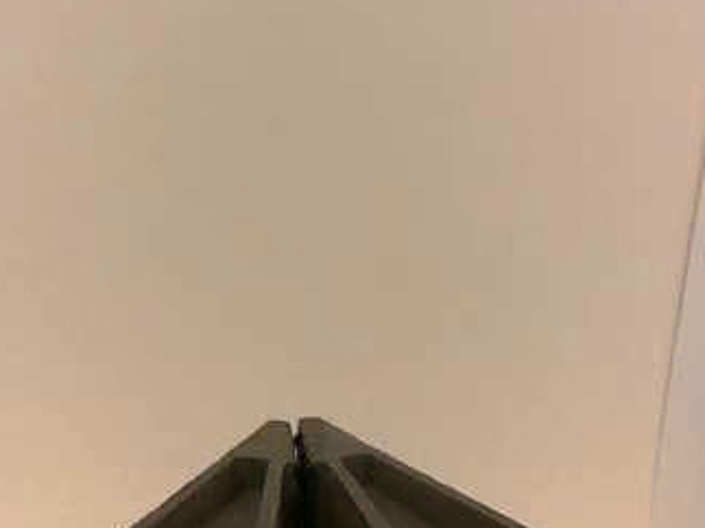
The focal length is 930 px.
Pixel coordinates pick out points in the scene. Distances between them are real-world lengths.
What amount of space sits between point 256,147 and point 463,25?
13.7cm

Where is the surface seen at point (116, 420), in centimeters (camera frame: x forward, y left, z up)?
(61.0, 16.0, -10.6)

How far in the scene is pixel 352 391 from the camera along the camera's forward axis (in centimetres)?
61.7

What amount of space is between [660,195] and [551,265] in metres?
0.08

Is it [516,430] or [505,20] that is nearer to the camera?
[505,20]

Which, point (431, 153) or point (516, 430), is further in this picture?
point (516, 430)

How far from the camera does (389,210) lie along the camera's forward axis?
0.58 meters

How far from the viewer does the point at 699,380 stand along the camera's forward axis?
0.60 metres

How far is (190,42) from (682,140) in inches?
11.67

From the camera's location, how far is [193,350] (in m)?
0.60

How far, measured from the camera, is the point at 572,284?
2.003 ft

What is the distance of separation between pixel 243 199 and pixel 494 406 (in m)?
0.22

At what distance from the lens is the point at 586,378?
24.93 inches

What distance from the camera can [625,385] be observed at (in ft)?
2.09

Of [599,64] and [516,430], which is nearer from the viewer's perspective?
[599,64]

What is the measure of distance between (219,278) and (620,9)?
28.2 centimetres

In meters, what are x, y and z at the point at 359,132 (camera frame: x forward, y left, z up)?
(0.557, -0.002, 0.078)

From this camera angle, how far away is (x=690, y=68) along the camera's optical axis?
56.6cm

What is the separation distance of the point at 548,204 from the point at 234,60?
0.21 metres

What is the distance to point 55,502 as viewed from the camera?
62.5 cm

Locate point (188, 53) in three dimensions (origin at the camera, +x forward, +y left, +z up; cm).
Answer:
(54.2, 9.7, 12.4)
